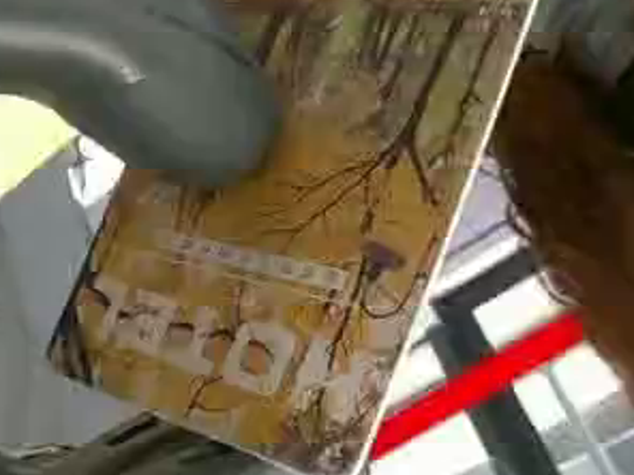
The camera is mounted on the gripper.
In this photo, of the surface at (476, 277) and the surface at (3, 392), the more distant one is the surface at (476, 277).
Of the surface at (525, 311) and the surface at (93, 420), the one with the larger depth is the surface at (525, 311).
From the lens, the surface at (461, 471) is about 3.39 meters away.
From the lens, the surface at (538, 418) is about 3.27 meters away.
